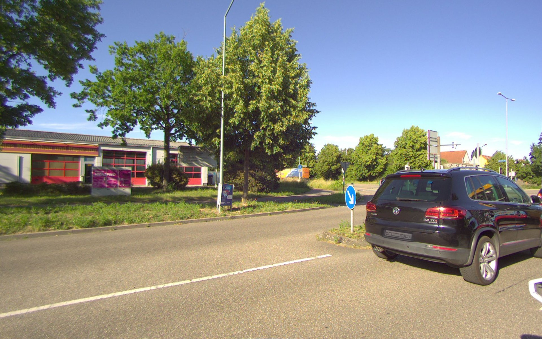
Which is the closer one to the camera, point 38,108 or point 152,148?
point 38,108

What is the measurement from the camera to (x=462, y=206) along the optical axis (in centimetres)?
391

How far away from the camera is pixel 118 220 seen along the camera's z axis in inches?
359

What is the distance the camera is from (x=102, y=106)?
59.0 feet

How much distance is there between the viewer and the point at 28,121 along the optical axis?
1558 centimetres

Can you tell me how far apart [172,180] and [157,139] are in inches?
693

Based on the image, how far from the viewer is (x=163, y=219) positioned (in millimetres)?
9573

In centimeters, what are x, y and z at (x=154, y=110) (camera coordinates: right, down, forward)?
(-812, -402, 1911)

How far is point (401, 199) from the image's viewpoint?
4.33 metres

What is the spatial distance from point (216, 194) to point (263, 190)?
10.5m

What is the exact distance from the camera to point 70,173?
25842 mm

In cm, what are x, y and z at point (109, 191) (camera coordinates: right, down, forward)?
(-956, 113, 1627)

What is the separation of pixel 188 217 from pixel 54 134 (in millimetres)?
24972

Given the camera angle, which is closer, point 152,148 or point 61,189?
point 61,189

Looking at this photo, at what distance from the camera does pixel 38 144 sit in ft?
79.8

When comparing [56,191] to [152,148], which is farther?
[152,148]

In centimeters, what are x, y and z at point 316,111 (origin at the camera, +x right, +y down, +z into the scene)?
(209, -278, 1333)

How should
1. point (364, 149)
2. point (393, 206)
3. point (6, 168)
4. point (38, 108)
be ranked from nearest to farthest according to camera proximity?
point (393, 206) → point (38, 108) → point (6, 168) → point (364, 149)

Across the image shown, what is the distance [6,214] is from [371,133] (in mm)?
70259

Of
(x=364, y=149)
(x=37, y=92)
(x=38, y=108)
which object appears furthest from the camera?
(x=364, y=149)

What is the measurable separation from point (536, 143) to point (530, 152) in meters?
3.34

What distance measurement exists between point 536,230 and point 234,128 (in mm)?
10482

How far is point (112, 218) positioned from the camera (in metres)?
9.11
